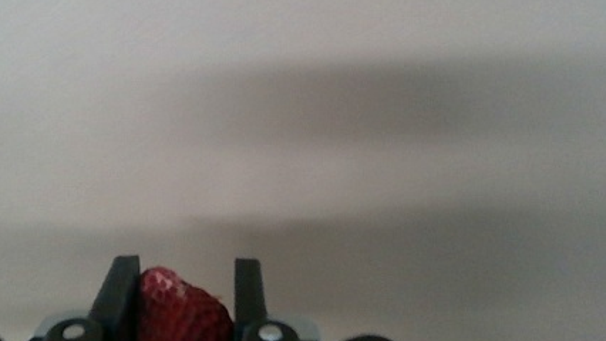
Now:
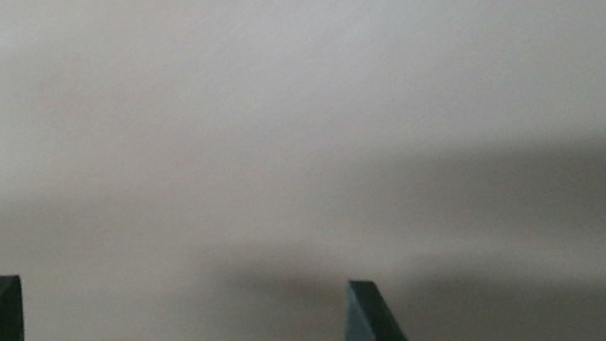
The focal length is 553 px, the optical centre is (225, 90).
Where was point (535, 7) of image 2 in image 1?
[52, 54]
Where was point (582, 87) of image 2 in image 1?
[85, 129]
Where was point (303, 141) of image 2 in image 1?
out of view
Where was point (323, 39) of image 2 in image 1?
out of view
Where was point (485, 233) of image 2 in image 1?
[9, 250]
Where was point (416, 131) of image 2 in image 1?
out of view
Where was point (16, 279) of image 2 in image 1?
on the gripper
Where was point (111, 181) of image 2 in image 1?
out of view
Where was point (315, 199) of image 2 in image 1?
out of view
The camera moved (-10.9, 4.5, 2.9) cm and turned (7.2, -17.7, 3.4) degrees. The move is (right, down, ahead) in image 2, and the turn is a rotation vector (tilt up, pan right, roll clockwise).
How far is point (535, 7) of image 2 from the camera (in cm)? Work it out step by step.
In image 1: (52, 54)
Lens distortion: small
With the camera's turn undone = (52, 54) rotated by (-7.2, 17.7, -3.4) degrees = (229, 129)
Disparity in x = 229 - 535 = -306 px
Pixels from centre = 229 - 225 = 4 px
Depth = (focal length * move right - pixels from centre * move ahead) / disparity = (553 * (-10.9) - 4 * 2.9) / (-306) = (-6027.7 - 11.6) / (-306) = -6039.3 / (-306) = 19.7 cm
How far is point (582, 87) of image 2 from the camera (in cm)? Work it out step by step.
In image 1: (85, 129)
Lens distortion: small
With the camera's turn undone = (85, 129) rotated by (-7.2, 17.7, -3.4) degrees = (263, 201)
Disparity in x = 263 - 582 = -319 px
Pixels from centre = 263 - 225 = 38 px
Depth = (focal length * move right - pixels from centre * move ahead) / disparity = (553 * (-10.9) - 38 * 2.9) / (-319) = (-6027.7 - 110.2) / (-319) = -6137.9 / (-319) = 19.2 cm
